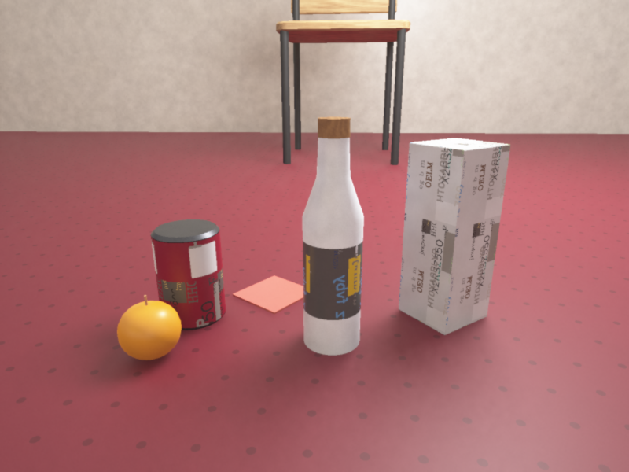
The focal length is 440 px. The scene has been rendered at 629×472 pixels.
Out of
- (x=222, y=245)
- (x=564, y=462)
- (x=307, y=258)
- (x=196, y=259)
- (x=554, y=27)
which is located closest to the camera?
(x=564, y=462)

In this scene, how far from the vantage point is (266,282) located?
60.4cm

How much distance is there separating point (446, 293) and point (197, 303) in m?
0.269

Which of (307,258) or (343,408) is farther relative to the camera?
(307,258)

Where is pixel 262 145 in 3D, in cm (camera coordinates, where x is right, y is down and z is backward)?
(-24.8, -43.0, -207.7)

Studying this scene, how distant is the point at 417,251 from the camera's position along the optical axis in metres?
0.490

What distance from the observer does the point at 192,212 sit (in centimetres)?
96.0

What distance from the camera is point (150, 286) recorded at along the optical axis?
0.600 meters

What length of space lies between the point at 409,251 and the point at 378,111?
2234 millimetres

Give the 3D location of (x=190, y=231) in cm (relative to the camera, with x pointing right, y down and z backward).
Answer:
(-13.4, -0.5, -47.4)

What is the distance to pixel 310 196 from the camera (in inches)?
16.39

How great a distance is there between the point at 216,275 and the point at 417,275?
0.227 meters

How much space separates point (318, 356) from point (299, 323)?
0.226 ft

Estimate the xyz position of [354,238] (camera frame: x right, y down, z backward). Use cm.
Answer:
(3.8, 0.3, -41.3)

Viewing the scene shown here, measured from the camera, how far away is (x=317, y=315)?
43.5 centimetres

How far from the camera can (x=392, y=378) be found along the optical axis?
409mm

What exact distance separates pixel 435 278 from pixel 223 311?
0.802ft

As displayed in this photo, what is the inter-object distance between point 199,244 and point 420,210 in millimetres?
239

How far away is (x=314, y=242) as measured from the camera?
413 mm

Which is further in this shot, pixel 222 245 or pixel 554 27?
pixel 554 27

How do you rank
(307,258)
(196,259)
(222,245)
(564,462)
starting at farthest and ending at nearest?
(222,245) → (196,259) → (307,258) → (564,462)

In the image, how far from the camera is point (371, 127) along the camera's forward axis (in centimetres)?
261.9
